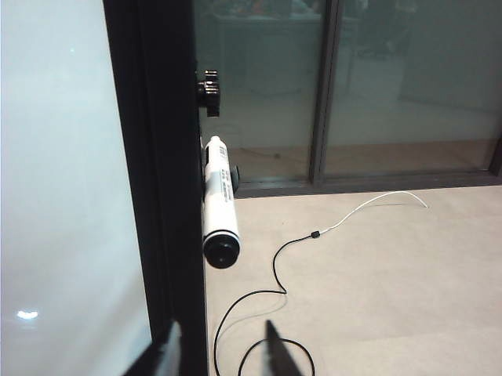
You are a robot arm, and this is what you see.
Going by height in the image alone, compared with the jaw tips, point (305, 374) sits lower.
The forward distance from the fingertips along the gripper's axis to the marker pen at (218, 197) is 3 in.
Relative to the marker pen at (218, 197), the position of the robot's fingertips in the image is lower.
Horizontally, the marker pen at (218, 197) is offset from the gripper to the left.
